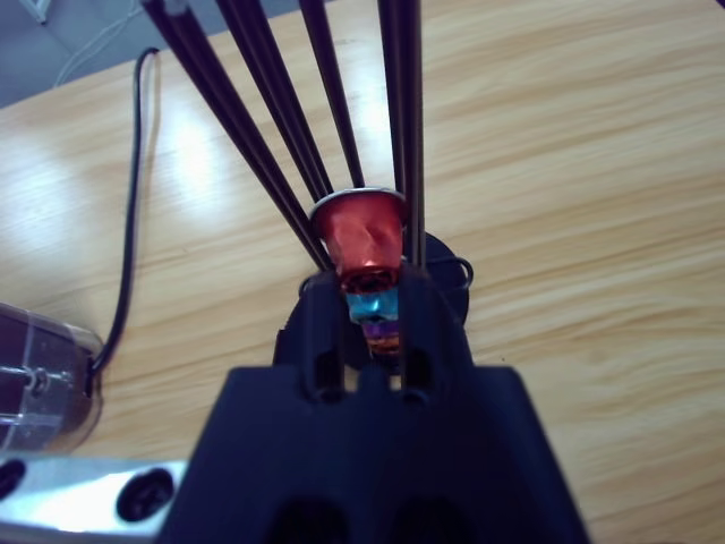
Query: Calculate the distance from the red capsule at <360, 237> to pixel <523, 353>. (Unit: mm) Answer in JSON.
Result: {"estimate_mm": 161}
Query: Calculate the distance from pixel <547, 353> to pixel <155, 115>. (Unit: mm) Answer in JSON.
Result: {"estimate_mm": 416}
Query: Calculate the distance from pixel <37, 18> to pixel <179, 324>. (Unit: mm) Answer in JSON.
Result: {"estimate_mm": 3130}
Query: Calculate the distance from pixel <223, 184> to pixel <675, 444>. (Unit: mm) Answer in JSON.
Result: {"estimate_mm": 371}
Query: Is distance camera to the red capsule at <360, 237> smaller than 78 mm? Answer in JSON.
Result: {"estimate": false}
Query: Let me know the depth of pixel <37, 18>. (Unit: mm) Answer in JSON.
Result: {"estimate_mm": 1956}
